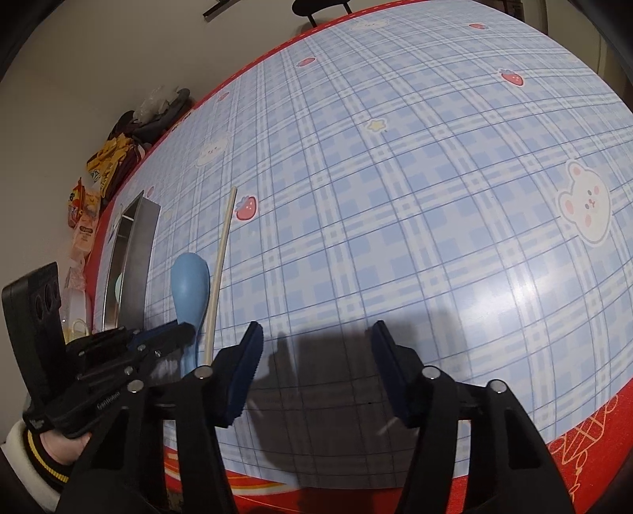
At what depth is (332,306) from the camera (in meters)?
0.149

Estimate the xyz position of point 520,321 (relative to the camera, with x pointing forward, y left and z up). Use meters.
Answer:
(0.094, -0.111, -0.032)

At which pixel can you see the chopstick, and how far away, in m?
(220,263), 0.205 m

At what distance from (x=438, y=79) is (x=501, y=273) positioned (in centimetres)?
18.5

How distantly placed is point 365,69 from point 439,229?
0.681 feet

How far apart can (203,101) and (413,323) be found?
56.6 cm

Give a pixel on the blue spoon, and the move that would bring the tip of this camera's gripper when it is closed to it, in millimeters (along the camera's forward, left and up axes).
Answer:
[191, 286], offset (62, 108, 16)

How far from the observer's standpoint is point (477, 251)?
4.57 inches

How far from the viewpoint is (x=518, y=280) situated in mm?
100

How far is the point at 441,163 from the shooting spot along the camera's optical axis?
139 mm

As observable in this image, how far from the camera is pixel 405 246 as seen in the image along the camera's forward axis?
0.451 feet

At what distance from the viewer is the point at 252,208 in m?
0.209

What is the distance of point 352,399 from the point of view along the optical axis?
0.411 ft

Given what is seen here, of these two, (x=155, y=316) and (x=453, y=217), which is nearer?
(x=453, y=217)

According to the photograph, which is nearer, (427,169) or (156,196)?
(427,169)

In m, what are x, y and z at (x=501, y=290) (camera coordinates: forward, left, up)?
(0.104, -0.102, -0.015)

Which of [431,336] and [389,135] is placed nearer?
[431,336]

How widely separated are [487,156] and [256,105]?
0.284 meters

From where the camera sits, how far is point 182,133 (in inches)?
15.34
